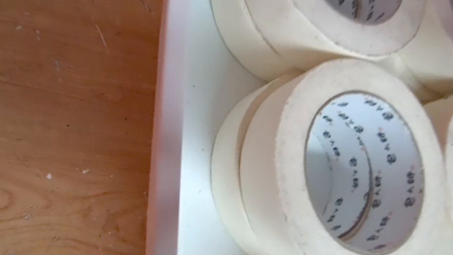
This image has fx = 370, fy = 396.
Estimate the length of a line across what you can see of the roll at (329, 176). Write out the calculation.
Physical size ≈ 11.4 cm
Opposite edges: (240, 176), (442, 176)
Apparent size = 442 - 240 = 202 px
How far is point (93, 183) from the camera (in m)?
0.21
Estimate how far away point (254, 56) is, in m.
0.23
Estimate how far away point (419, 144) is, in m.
0.21
